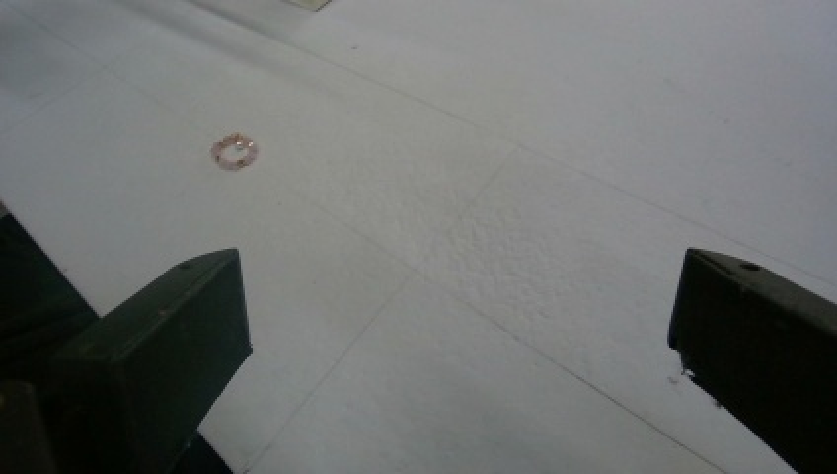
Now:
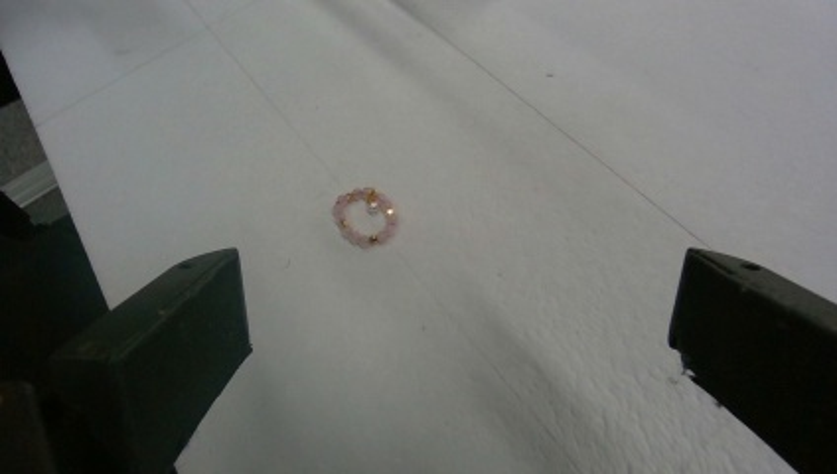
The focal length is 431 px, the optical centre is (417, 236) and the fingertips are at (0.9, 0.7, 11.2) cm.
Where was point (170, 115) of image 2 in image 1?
[81, 127]
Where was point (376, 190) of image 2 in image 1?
[240, 134]
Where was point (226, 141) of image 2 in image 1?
[127, 133]
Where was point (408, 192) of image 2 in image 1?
[263, 131]
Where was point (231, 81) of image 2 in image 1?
[127, 97]
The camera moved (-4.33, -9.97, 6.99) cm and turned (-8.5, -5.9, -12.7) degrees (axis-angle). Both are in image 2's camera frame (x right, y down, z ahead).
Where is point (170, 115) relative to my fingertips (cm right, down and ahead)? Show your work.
In image 1: (81, 127)
Lens distortion: small
Corrected for the turn = (81, 127) rotated by (8.5, 5.9, 12.7) degrees = (167, -1)
Shift in y = -1 - 115 = -116 px
Pixels from centre = -1 - 236 = -237 px
Depth = (focal length · move down - pixels from centre · move ahead) / shift = (431 · (-9.97) - (-237) · 6.99) / (-116) = (-4297.07 - (-1656.63)) / (-116) = -2640.44 / (-116) = 22.8 cm
Right of the camera ≈ -13.2 cm
Down from the camera ≈ -6.5 cm
From the fingertips = (right, down, depth) - fingertips = (-13.2, -6.5, 22.8) - (0.9, 0.7, 11.2) = (-14.1, -7.2, 11.6) cm
Is that point where the fingertips would close? no
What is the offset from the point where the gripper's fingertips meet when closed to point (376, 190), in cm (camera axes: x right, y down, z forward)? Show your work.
In image 1: (240, 134)
Lens distortion: small
Corrected for the turn = (240, 134) rotated by (8.5, 5.9, 12.7) degrees = (316, 36)
Shift in y = 36 - 190 = -154 px
Pixels from centre = 36 - 236 = -200 px
Depth = (focal length · move down - pixels from centre · move ahead) / shift = (431 · (-9.97) - (-200) · 6.99) / (-154) = (-4297.07 - (-1398)) / (-154) = -2899.07 / (-154) = 18.8 cm
Right of the camera = (x - centre x) · depth / focal length = (376 - 417) · 18.8 / 431 = -1.8 cm
Down from the camera = (y - centre y) · depth / focal length = (190 - 236) · 18.8 / 431 = -2.0 cm
From the fingertips = (right, down, depth) - fingertips = (-1.8, -2.0, 18.8) - (0.9, 0.7, 11.2) = (-2.7, -2.7, 7.6) cm
Is that point where the fingertips would close? no
